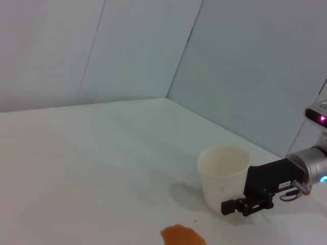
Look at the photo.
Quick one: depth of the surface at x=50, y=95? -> about 58.8 cm
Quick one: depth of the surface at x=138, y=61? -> about 77.7 cm
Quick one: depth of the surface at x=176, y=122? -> about 79.8 cm
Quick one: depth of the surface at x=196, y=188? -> about 51.0 cm
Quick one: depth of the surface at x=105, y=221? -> about 35.3 cm
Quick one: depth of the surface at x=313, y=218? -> about 58.7 cm
